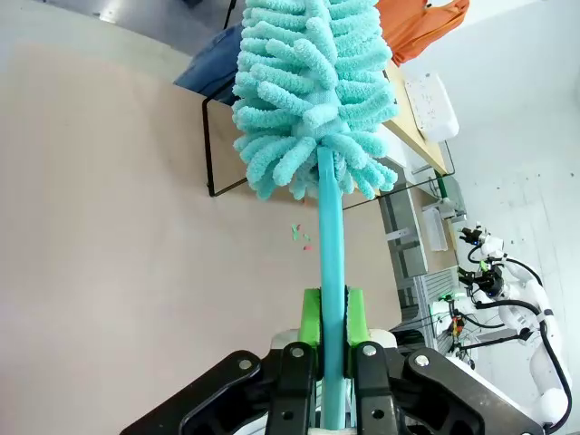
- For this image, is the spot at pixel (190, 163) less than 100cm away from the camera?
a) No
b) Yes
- b
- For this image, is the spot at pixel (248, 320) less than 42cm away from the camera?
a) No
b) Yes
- a
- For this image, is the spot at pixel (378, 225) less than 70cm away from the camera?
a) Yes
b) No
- b
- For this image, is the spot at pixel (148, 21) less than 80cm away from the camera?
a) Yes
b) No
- b
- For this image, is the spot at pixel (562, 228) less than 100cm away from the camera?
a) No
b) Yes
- a
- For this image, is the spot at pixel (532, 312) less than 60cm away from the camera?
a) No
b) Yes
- a
